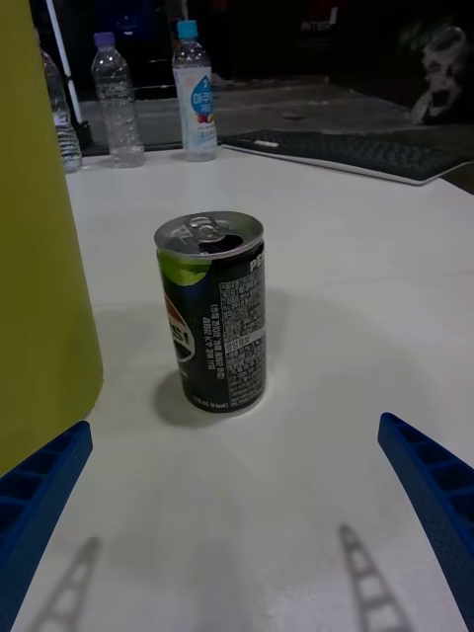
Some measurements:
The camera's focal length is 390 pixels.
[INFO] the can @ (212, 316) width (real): 5.0 centimeters
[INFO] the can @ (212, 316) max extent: 11.3 centimeters
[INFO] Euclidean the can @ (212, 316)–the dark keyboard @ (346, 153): 55.0 centimeters
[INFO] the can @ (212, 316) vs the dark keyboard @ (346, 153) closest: the can
